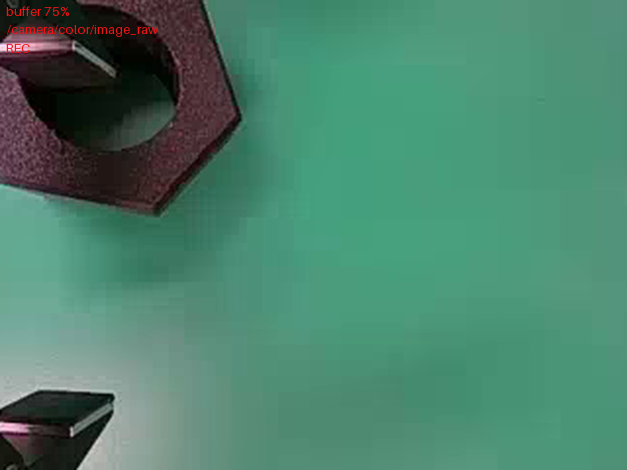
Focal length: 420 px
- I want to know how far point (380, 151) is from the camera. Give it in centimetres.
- 24.0 centimetres
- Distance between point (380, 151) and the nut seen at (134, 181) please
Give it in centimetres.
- 13.8 centimetres
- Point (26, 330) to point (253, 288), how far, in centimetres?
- 10.2 centimetres
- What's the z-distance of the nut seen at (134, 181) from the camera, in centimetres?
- 15.1 centimetres
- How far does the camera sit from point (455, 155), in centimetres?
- 25.6 centimetres
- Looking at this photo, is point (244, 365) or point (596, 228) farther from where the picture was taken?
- point (596, 228)
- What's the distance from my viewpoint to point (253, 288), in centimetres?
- 21.8 centimetres
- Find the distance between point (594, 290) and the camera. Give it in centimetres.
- 29.6 centimetres
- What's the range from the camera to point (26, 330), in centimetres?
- 18.7 centimetres
